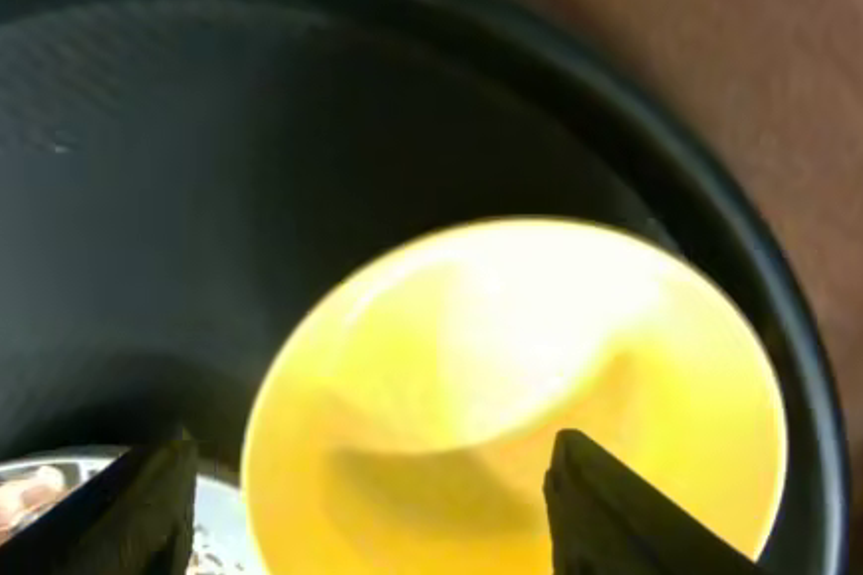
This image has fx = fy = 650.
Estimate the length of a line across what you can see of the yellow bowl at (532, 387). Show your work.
Physical size ~ 11.7 cm
Edge pixels: (256, 399), (780, 399)
Size in the image = 780 - 256 = 524 px
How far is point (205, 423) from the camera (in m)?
0.192
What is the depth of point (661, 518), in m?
0.066
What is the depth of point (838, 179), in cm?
18.6
